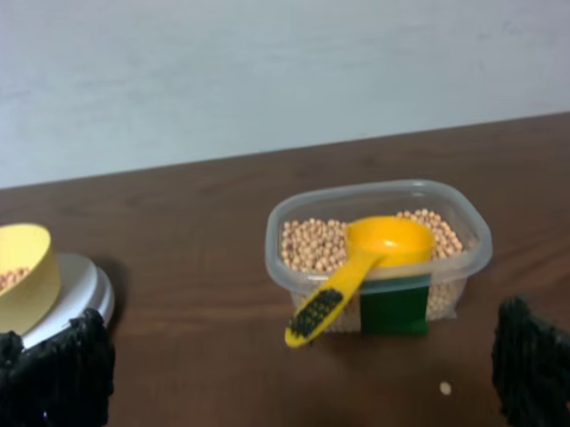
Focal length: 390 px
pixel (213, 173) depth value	0.580m
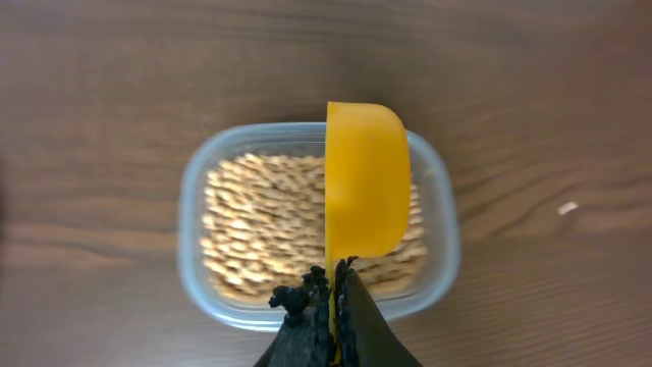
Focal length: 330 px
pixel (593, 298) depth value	0.282m
